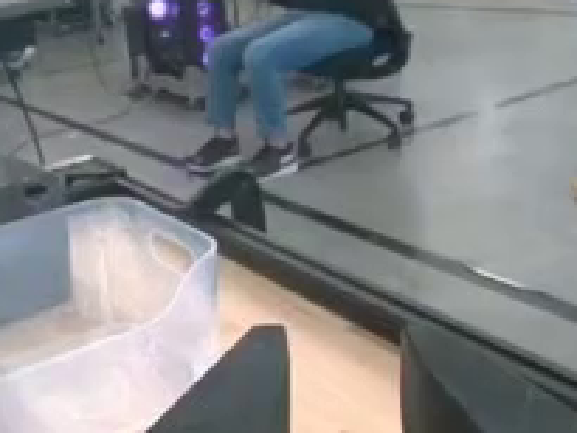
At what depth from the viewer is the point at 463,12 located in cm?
594.4

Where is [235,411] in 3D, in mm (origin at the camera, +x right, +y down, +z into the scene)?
(-5, 18, 83)

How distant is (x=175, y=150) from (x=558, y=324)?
2.24 metres

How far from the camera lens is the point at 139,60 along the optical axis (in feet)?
17.99

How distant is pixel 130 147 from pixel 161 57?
45.87 inches

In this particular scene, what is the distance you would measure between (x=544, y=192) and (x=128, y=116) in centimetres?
247.4

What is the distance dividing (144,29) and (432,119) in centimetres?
192.8

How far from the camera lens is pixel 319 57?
3693 millimetres

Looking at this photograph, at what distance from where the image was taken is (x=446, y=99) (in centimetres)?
454.7

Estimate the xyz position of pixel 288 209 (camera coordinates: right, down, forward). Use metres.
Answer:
(-0.005, -0.028, 3.431)

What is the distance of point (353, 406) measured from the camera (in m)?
0.46

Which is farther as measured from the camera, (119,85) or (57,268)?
(119,85)

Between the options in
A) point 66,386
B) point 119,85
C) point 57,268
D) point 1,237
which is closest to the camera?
point 66,386

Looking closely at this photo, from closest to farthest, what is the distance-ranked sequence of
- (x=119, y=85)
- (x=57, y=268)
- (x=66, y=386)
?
(x=66, y=386)
(x=57, y=268)
(x=119, y=85)

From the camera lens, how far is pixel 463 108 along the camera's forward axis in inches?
173.01

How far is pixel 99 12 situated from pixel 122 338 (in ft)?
17.50

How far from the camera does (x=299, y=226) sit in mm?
3274

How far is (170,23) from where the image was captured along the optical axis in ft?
16.99

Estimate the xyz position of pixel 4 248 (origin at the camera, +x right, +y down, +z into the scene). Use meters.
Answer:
(-0.168, 0.019, 0.532)

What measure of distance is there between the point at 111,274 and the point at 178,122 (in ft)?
13.69

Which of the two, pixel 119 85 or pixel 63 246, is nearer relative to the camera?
pixel 63 246

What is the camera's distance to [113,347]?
41.9cm
